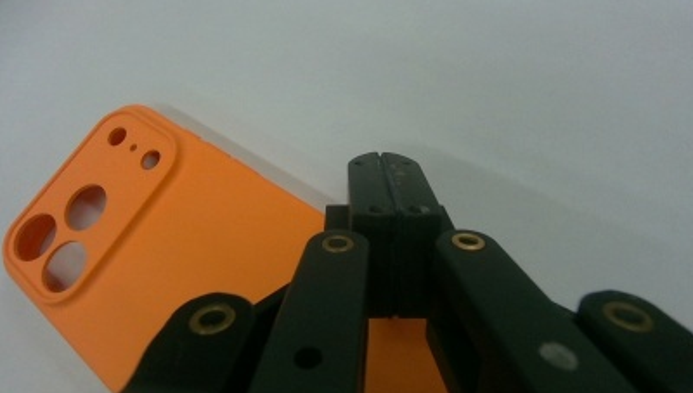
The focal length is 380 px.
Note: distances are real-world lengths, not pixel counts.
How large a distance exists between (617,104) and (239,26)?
142 mm

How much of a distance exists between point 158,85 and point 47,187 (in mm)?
57

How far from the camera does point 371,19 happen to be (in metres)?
0.141

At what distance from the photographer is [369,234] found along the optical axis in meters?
0.080

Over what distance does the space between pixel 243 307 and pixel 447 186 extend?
2.78 inches

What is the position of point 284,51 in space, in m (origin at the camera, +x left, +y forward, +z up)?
(0.024, 0.147, 0.057)

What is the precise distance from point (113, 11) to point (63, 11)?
3.5 cm

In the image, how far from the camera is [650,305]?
0.060 meters

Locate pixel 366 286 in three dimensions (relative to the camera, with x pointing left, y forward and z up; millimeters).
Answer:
(-4, 66, -16)

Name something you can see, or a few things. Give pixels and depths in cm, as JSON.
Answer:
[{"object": "case", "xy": [158, 264], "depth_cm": 11.4}]

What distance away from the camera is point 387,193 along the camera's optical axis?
0.088m

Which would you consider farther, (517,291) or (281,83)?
(281,83)

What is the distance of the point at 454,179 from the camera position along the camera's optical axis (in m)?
0.111

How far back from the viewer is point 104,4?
0.190 meters

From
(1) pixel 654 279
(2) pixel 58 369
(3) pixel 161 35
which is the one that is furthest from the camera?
(3) pixel 161 35

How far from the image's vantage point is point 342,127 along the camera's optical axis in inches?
5.03

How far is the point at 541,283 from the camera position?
0.311 ft

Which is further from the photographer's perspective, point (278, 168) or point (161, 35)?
point (161, 35)
